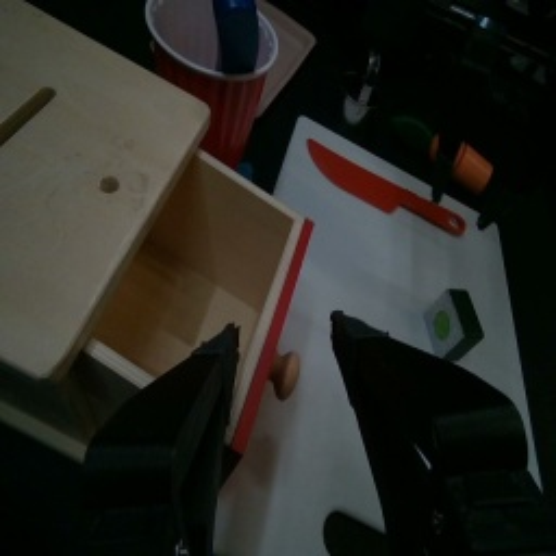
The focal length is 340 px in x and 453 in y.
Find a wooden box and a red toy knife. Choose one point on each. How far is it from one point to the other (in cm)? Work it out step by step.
Wooden box: pixel (98, 207), depth ≈ 14.1 cm
Red toy knife: pixel (381, 185), depth ≈ 36.2 cm
Offset across the image ≈ 19.6 cm
Depth offset = 36.2 - 14.1 = 22.1 cm
Straight-line distance = √(offset across the image² + depth offset²) = √(19.6² + 22.1²) = 29.5 cm
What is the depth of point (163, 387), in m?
0.093
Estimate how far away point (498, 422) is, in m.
0.072
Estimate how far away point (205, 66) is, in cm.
27.1
